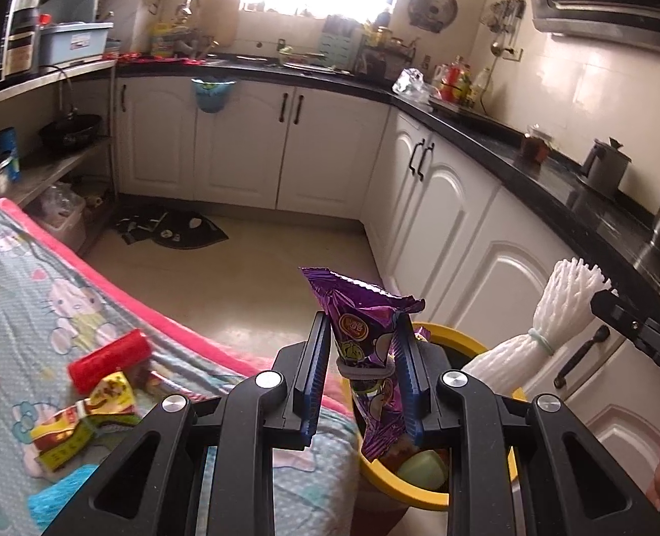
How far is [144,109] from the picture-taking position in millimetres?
1077

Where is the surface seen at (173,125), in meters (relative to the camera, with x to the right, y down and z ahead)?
(-0.707, -0.611, 1.147)

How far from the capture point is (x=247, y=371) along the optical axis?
0.932ft

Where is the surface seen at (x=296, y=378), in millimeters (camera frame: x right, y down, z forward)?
(-10, 31, 84)

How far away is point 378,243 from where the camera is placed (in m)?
1.289

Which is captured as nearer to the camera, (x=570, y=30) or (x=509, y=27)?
(x=570, y=30)

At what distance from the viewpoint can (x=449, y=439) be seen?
0.065 metres

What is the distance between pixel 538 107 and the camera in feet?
3.264

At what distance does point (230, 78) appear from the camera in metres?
1.057

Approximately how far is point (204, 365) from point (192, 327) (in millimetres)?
795

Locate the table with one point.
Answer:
[14,280]

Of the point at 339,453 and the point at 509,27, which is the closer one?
the point at 339,453

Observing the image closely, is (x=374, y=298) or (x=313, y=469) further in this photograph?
(x=313, y=469)

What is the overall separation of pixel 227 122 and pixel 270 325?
33.69 inches

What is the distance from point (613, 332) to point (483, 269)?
336mm

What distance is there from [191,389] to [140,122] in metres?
1.365

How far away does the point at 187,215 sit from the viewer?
1.410 metres

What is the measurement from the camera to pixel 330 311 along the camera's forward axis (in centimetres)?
11.4
